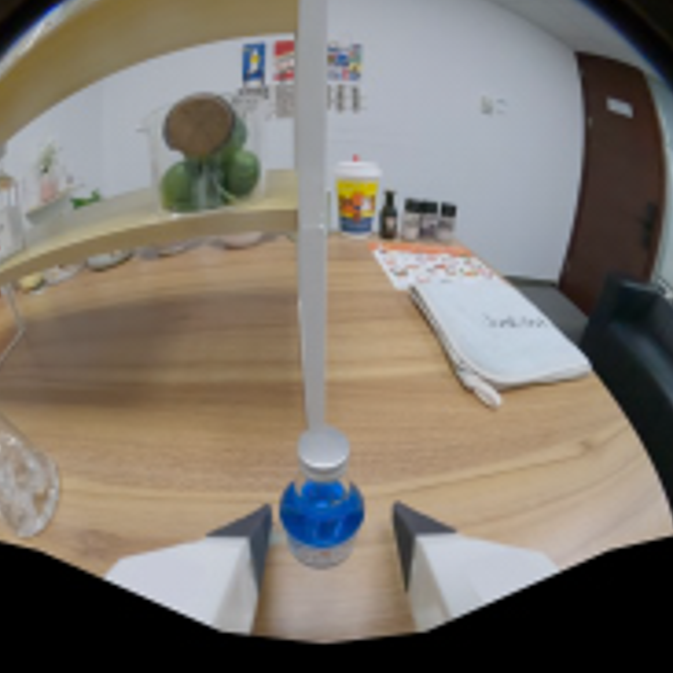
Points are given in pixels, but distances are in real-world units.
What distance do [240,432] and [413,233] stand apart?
51.5cm

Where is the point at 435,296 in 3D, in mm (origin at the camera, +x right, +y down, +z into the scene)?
(119, -49, 371)

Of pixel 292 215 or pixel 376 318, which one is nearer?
pixel 292 215

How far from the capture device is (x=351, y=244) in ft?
1.871

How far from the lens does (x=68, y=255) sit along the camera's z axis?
120mm

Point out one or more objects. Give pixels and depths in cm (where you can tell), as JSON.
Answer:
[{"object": "yellow-lidded tub", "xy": [354, 200], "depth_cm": 54.5}, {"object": "wooden table", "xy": [189, 365], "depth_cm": 28.4}, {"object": "white folded cloth", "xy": [501, 332], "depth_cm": 31.7}, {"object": "dark chair", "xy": [671, 384]}, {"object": "thin white pole", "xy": [314, 182], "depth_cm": 12.3}, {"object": "clear empty glass", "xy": [9, 472]}]

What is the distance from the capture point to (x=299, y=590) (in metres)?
0.135

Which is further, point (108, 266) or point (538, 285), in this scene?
point (538, 285)

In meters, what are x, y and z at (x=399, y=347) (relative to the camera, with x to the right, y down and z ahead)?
(0.063, 0.011, 0.319)

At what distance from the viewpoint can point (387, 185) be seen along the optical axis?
184.8 cm

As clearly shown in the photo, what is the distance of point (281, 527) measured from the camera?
6.57 inches

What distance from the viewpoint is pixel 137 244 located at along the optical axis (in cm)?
12.8

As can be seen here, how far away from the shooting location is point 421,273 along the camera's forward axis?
473mm

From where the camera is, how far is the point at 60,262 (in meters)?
0.121

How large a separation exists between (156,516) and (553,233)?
2.968 meters

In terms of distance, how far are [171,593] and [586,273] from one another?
9.923 ft

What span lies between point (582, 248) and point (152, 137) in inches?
118.89

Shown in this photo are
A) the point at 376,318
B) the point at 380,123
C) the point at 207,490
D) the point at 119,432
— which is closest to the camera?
the point at 207,490
